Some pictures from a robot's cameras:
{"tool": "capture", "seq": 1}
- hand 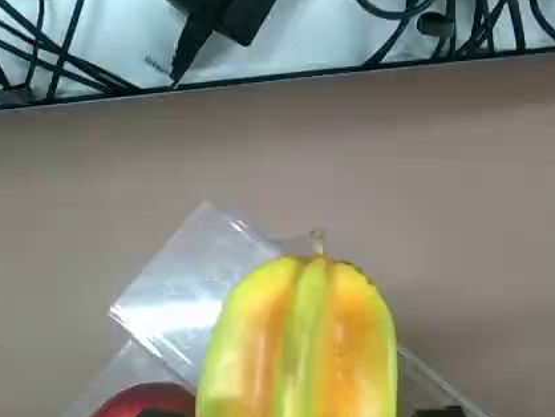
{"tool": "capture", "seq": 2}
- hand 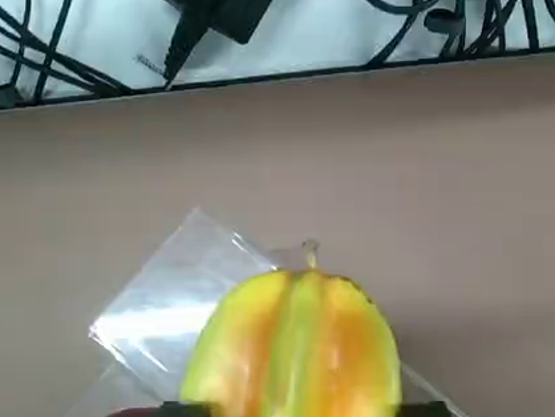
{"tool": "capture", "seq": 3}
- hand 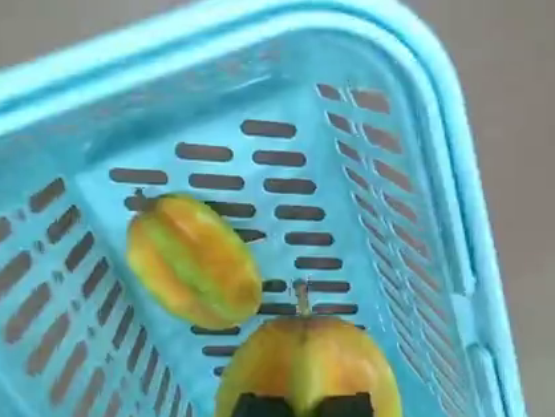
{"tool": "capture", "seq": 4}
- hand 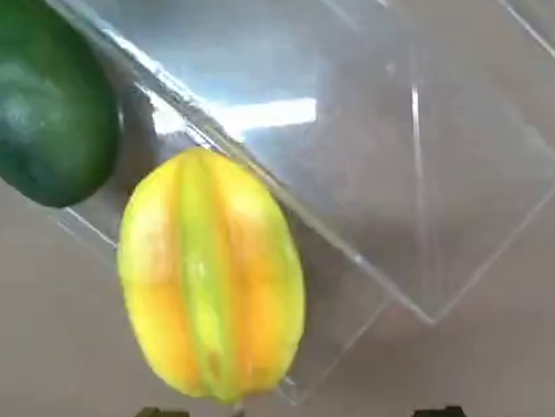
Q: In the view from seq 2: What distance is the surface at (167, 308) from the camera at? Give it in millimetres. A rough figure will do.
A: 226mm
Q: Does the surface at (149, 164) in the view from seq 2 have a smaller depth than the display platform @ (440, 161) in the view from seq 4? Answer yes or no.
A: no
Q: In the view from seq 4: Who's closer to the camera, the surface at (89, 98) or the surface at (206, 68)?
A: the surface at (89, 98)
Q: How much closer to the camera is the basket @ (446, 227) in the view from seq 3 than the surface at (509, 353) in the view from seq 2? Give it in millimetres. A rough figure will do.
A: 125mm
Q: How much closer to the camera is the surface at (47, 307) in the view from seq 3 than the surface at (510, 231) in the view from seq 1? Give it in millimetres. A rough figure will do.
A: 101mm
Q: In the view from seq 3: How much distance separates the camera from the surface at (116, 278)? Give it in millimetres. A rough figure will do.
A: 363mm
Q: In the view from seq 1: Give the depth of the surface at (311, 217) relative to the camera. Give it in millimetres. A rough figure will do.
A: 396mm
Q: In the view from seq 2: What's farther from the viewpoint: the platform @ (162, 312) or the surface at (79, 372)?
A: the surface at (79, 372)
